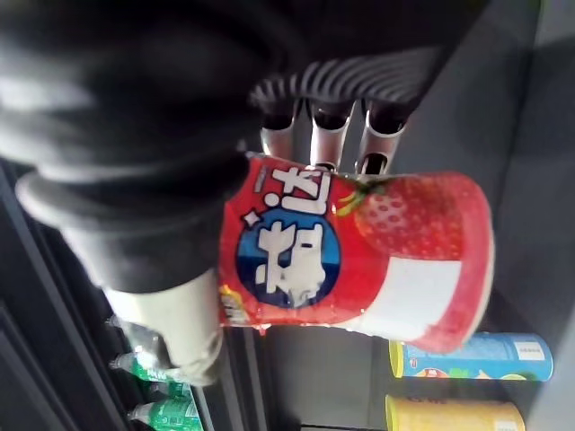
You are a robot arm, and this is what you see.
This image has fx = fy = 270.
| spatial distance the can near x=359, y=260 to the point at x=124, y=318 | 7 cm. |
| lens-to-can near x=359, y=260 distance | 8 cm. |
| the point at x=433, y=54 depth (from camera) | 6 cm. |
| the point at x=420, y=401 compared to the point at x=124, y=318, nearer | The point at x=124, y=318. |
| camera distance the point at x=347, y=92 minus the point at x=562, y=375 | -20 cm. |
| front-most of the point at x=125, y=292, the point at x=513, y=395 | The point at x=125, y=292. |
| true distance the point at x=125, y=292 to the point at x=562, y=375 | 42 cm. |
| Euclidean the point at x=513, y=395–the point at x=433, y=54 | 47 cm. |
